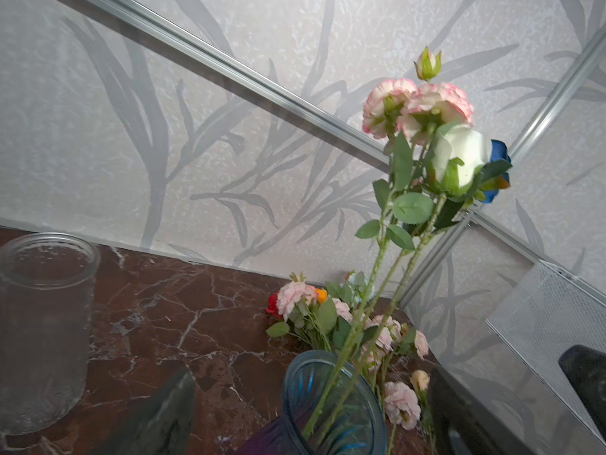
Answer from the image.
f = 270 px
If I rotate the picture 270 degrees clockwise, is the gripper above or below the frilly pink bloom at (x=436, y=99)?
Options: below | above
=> below
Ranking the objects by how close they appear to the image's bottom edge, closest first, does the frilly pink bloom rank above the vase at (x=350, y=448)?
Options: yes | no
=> no
